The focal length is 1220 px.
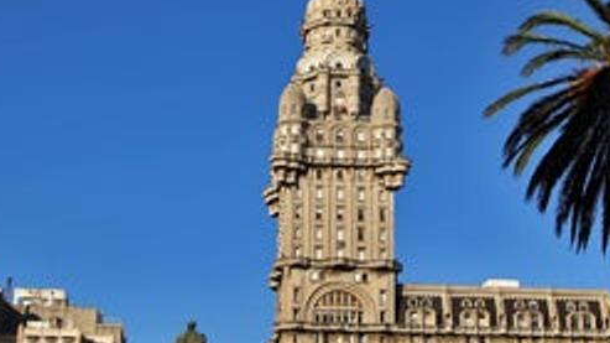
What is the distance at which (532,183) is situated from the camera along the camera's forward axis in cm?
3802

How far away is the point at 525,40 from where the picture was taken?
1489 inches

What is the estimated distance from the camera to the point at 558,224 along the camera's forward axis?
38.3 m

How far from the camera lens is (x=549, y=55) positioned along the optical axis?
37241mm

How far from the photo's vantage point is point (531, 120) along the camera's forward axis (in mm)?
37256

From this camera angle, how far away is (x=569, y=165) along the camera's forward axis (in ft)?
124

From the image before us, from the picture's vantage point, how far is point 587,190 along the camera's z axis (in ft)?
122

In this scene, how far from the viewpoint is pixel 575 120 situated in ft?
120

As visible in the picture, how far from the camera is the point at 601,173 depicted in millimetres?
37011
